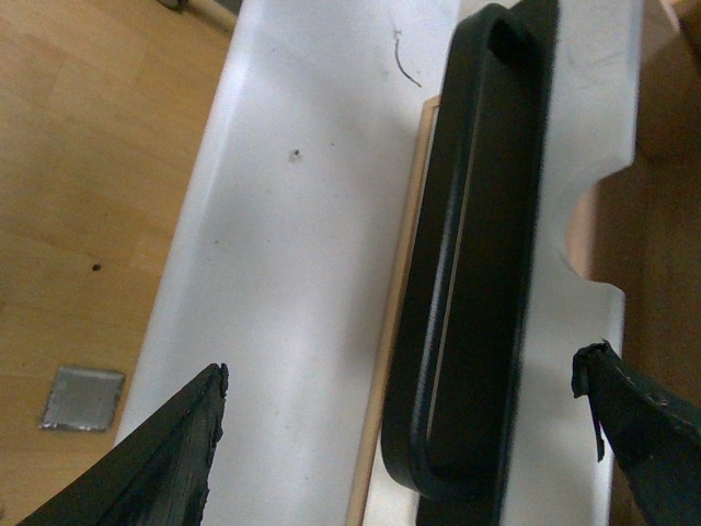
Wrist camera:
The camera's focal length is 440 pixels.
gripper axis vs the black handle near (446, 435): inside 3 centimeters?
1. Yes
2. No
2
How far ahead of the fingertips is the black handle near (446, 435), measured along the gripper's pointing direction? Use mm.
10 millimeters.
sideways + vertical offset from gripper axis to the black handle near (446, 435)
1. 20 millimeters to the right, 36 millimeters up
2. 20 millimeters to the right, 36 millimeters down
2
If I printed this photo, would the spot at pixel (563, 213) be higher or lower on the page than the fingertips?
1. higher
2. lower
1
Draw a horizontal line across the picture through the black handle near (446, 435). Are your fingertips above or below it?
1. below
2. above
2
